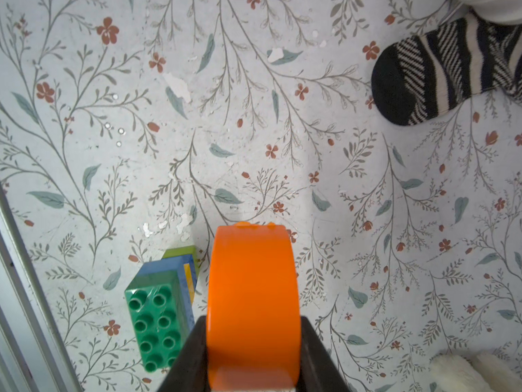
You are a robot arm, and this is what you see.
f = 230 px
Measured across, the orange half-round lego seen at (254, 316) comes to 3.0 cm.
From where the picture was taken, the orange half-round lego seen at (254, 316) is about 7.5 cm away.
